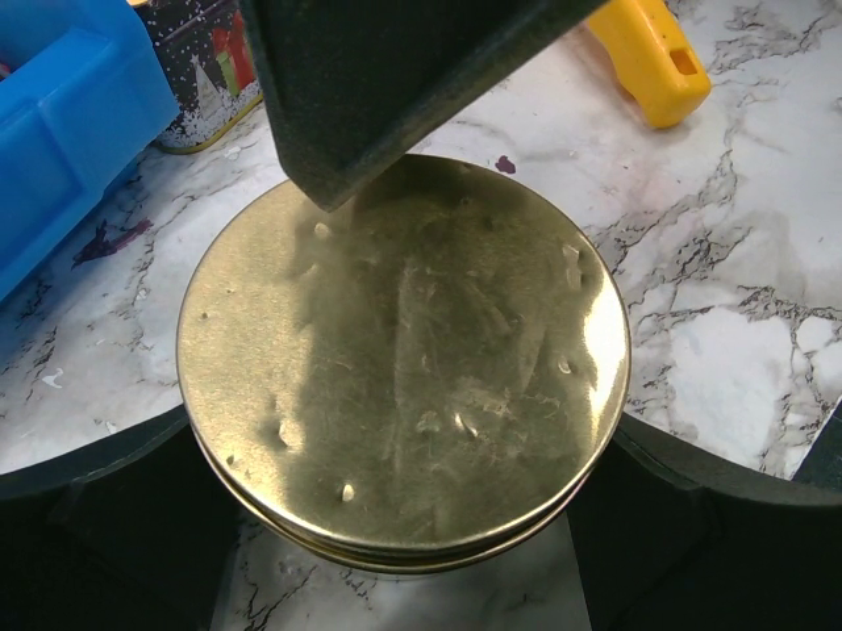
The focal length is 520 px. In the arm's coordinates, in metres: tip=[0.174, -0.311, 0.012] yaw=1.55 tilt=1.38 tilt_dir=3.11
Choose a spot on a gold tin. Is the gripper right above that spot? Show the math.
Gold tin: at (404, 358)
Spot straight below the gripper: (402, 387)
Offset right in the image ≈ -0.001 m
Offset up in the image ≈ -0.018 m (measured parallel to the ground, though from here the point appears above the landing spot)
Image right, in the arm's axes = (cos(yaw), sin(yaw)) = (cos(1.55), sin(1.55)) = (0.021, 1.000)
Image up, in the arm's axes = (-sin(yaw), cos(yaw)) = (-1.000, 0.021)
Move = offset right · image right + offset up · image up = -0.001 · (0.021, 1.000) + (-0.018) · (-1.000, 0.021) = (0.018, -0.001) m
Goal = tip + move = (0.174, -0.311) + (0.018, -0.001) = (0.192, -0.312) m
Length of the move = √(0.018² + (-0.001)²) = 0.018 m
Lined up (within 0.02 m)? 0.018 < 0.02, so yes
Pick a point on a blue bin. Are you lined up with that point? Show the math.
Blue bin: at (86, 99)
Spot straight below the gripper: (402, 387)
Offset right in the image ≈ -0.089 m
Offset up in the image ≈ 0.065 m
Image right, in the arm's axes = (cos(yaw), sin(yaw)) = (cos(1.55), sin(1.55)) = (0.021, 1.000)
Image up, in the arm's axes = (-sin(yaw), cos(yaw)) = (-1.000, 0.021)
Move = offset right · image right + offset up · image up = -0.089 · (0.021, 1.000) + 0.065 · (-1.000, 0.021) = (-0.067, -0.088) m
Goal = tip + move = (0.174, -0.311) + (-0.067, -0.088) = (0.107, -0.399) m
Length of the move = √((-0.067)² + (-0.088)²) = 0.111 m
Lined up (within 0.02 m)? 0.111 ≥ 0.02, so no
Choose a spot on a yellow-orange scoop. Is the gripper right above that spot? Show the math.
Yellow-orange scoop: at (659, 69)
Spot straight below the gripper: (402, 387)
Offset right in the image ≈ 0.098 m
Offset up in the image ≈ 0.130 m
Image right, in the arm's axes = (cos(yaw), sin(yaw)) = (cos(1.55), sin(1.55)) = (0.021, 1.000)
Image up, in the arm's axes = (-sin(yaw), cos(yaw)) = (-1.000, 0.021)
Move = offset right · image right + offset up · image up = 0.098 · (0.021, 1.000) + 0.130 · (-1.000, 0.021) = (-0.128, 0.101) m
Goal = tip + move = (0.174, -0.311) + (-0.128, 0.101) = (0.046, -0.210) m
Length of the move = √((-0.128)² + 0.101²) = 0.163 m
Lined up (within 0.02 m)? 0.163 ≥ 0.02, so no
